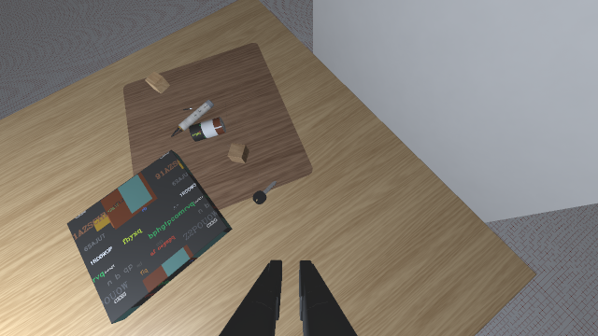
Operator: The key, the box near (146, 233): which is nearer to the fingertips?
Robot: key
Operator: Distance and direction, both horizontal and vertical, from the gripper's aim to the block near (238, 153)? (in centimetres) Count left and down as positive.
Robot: [10.0, -2.6]
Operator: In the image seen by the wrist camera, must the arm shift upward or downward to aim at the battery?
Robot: up
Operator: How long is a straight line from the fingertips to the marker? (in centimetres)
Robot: 41.7
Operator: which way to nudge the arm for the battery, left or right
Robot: left
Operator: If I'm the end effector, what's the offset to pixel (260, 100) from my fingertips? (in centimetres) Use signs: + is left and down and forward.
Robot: [7.2, -12.5, 38.2]
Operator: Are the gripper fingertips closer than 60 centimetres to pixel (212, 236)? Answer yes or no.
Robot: Yes
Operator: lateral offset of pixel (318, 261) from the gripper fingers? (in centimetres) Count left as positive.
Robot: -4.0
